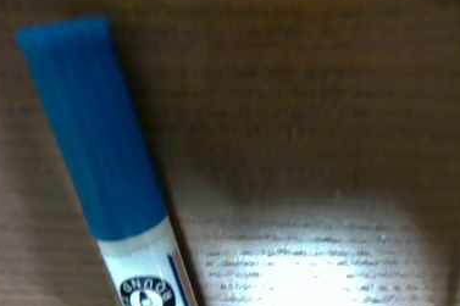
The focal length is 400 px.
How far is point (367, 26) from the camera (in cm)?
7.6
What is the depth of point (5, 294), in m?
0.099
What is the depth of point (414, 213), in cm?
9.3
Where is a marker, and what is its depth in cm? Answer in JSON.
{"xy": [67, 49], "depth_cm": 6.3}
